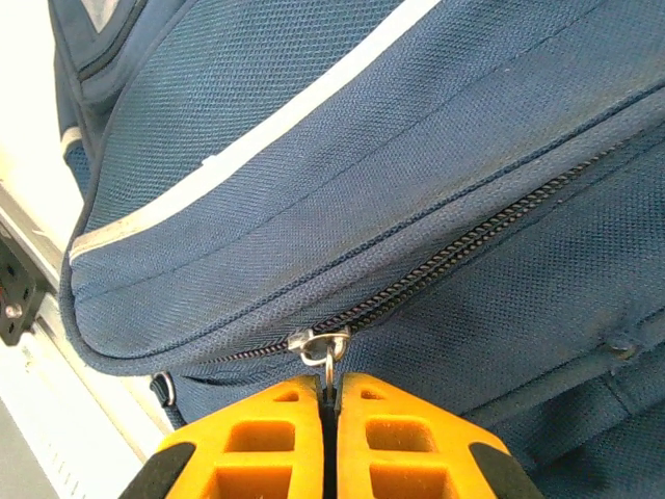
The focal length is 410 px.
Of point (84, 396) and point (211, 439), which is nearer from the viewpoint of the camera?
point (211, 439)

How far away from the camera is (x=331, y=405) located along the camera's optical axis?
81 mm

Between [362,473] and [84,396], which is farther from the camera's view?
[84,396]

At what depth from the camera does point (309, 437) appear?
0.213 ft

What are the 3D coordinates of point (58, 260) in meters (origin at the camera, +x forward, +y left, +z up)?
(0.348, 0.239, -0.010)

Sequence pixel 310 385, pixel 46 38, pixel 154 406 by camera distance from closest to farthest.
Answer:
1. pixel 310 385
2. pixel 154 406
3. pixel 46 38

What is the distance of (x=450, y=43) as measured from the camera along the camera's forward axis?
0.352 ft

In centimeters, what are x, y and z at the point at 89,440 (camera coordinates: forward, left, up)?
(31.0, 18.8, -14.8)

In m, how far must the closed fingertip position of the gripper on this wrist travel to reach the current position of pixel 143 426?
0.249

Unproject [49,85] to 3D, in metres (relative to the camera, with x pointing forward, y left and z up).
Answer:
(0.377, 0.267, 0.153)

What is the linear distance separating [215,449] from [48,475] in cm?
37.9

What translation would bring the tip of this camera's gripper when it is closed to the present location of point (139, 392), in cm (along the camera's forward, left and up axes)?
(19.3, 14.0, -6.7)

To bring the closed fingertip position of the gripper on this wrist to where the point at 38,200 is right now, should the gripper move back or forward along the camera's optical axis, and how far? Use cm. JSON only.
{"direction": "forward", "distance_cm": 27.7}

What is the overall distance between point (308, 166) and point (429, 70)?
43mm

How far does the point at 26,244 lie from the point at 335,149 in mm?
380

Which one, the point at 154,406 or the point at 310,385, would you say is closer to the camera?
the point at 310,385

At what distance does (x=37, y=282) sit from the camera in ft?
1.130

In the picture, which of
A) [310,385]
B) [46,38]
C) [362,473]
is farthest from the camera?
[46,38]

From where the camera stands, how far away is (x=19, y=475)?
1.132 ft

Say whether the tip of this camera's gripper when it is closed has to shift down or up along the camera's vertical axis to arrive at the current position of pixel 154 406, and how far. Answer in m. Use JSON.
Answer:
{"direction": "down", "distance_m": 0.074}

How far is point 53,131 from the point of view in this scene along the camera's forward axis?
1.206 ft

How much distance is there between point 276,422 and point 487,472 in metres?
0.035

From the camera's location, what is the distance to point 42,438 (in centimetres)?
33.6

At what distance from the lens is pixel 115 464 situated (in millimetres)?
294

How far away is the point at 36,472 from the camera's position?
0.336 meters

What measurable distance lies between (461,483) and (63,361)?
36.9 cm

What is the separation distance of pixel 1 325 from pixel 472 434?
437mm
